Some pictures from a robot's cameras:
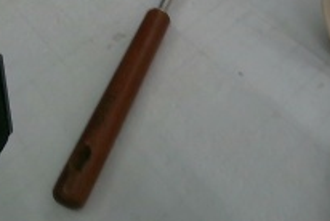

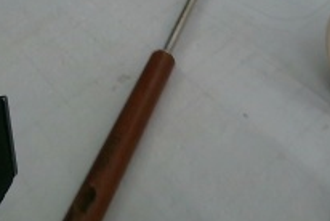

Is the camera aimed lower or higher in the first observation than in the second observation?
Lower.
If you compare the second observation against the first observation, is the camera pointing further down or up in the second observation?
Up.
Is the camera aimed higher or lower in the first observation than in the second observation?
Lower.
